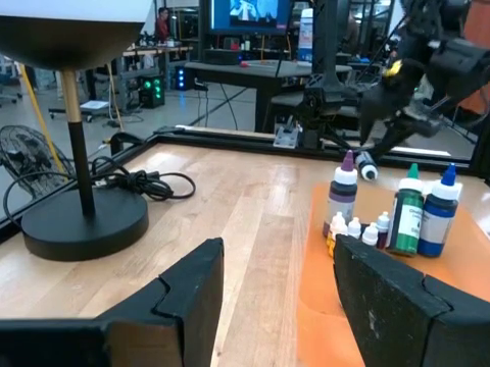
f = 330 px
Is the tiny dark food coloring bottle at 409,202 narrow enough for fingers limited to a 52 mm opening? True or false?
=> true
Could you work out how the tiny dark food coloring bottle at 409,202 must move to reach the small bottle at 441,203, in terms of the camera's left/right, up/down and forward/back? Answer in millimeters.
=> 31 to the right, 1 down and 13 back
